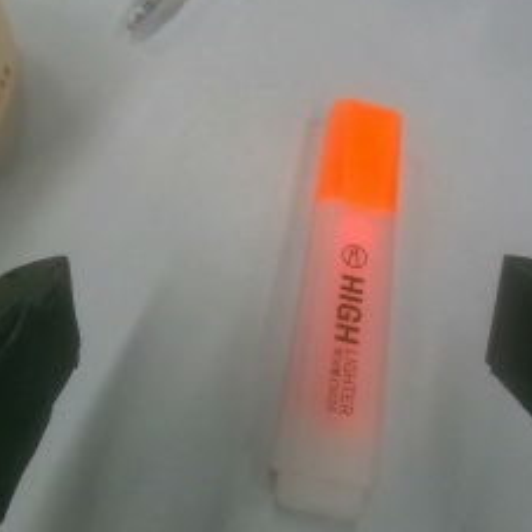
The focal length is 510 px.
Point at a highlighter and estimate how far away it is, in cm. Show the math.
Position in the image: (337, 321)
Opposite edges: (299, 302), (388, 314)
Size in pixels = √((388 - 299)² + (314 - 302)²) = 90 px
Actual size ≈ 2.4 cm
Distance = focal length · actual size / size in pixels = 510 · 2.4 / 90 = 13.6 cm
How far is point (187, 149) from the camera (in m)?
0.165
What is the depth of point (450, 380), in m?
0.147
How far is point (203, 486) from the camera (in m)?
0.127
